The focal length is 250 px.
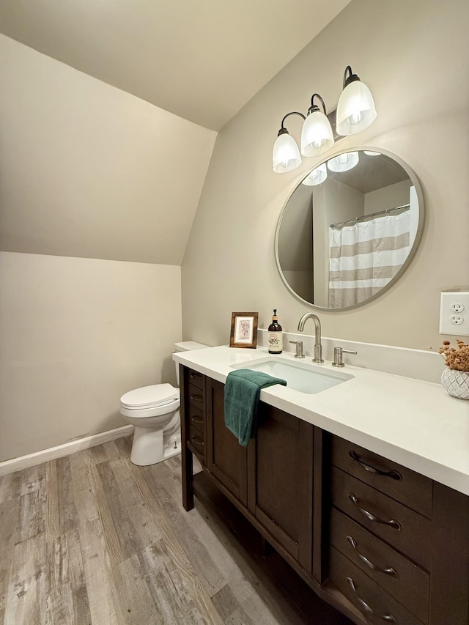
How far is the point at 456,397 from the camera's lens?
764 mm

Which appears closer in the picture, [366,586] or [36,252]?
[366,586]

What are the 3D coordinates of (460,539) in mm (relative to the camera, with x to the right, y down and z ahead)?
(423, 425, 474)

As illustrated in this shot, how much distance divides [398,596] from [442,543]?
21 centimetres

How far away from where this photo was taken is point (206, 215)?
2.13 meters

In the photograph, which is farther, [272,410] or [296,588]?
[296,588]

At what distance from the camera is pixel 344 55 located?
3.68 feet

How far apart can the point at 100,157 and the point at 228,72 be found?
0.94 meters

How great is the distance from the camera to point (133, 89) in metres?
1.51

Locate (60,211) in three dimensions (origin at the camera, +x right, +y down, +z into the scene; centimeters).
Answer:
(-121, -71, 177)

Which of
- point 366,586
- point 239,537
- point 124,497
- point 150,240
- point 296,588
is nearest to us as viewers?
point 366,586

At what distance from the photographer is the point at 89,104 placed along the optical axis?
1478 mm

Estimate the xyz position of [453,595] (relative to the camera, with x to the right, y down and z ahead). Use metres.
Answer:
(0.42, 0.55, 0.49)

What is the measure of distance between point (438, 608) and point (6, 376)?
237cm

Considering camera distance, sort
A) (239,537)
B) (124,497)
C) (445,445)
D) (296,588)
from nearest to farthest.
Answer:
(445,445) < (296,588) < (239,537) < (124,497)

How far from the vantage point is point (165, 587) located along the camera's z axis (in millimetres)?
1037

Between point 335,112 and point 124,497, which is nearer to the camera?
point 335,112

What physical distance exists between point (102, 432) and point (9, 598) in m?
1.16

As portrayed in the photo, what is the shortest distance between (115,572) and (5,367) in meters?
1.46

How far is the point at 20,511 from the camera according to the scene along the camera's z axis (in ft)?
4.76

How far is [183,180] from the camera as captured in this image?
80.2 inches

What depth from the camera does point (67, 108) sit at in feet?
4.76

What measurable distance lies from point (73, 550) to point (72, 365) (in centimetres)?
119
